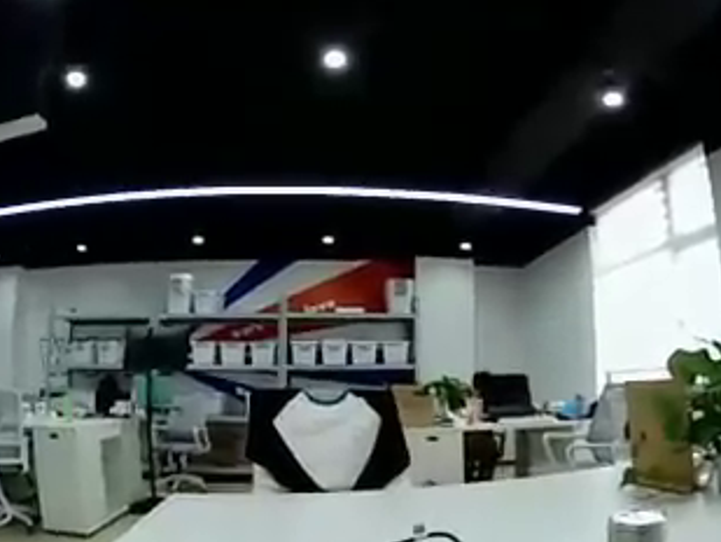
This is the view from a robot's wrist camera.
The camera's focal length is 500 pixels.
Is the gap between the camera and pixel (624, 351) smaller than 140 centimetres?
No.
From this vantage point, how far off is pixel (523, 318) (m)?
Roughly 5.434 metres from the viewpoint.
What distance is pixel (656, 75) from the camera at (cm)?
About 240.5 centimetres from the camera.
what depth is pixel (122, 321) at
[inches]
Depth: 204.9 inches.
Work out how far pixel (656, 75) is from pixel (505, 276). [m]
Just about 3.445 metres.
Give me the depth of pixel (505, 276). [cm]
About 558.6 centimetres.
